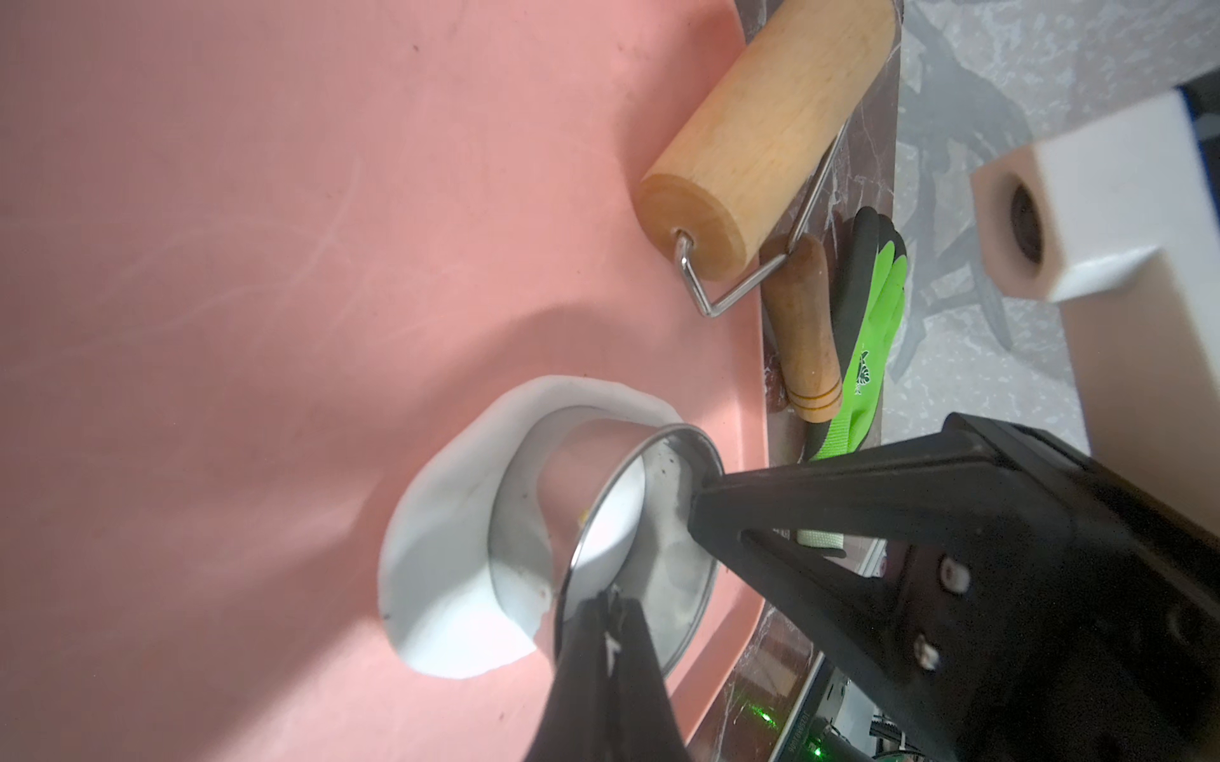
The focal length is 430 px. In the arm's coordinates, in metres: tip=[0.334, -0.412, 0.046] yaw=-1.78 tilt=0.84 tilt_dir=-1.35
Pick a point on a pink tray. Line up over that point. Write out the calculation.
Pink tray: pixel (319, 233)
Going straight down, the gripper lands at: (514, 555)
Error right in the picture ≈ -0.040 m
Error up in the picture ≈ 0.077 m
Picture right, in the arm's axes = (cos(yaw), sin(yaw)) = (cos(-1.78), sin(-1.78)) = (-0.208, -0.978)
Picture up, in the arm's axes = (-sin(yaw), cos(yaw)) = (0.978, -0.208)
Move = error right × picture right + error up × picture up = -0.040 × (-0.208, -0.978) + 0.077 × (0.978, -0.208) = (0.084, 0.023) m
New position = tip + move = (0.334, -0.412) + (0.084, 0.023) = (0.418, -0.389) m
Length of the move = √(0.084² + 0.023²) = 0.087 m
Lined up already (within 0.02 m)? 0.087 ≥ 0.02, so no
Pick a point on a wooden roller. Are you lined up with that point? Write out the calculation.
Wooden roller: pixel (722, 183)
Going straight down, the gripper lands at: (514, 555)
Error right in the picture ≈ 0.045 m
Error up in the picture ≈ 0.094 m
Picture right, in the arm's axes = (cos(yaw), sin(yaw)) = (cos(-1.78), sin(-1.78)) = (-0.208, -0.978)
Picture up, in the arm's axes = (-sin(yaw), cos(yaw)) = (0.978, -0.208)
Move = error right × picture right + error up × picture up = 0.045 × (-0.208, -0.978) + 0.094 × (0.978, -0.208) = (0.083, -0.064) m
New position = tip + move = (0.334, -0.412) + (0.083, -0.064) = (0.417, -0.476) m
Length of the move = √(0.083² + (-0.064)²) = 0.105 m
Lined up (within 0.02 m)? 0.105 ≥ 0.02, so no
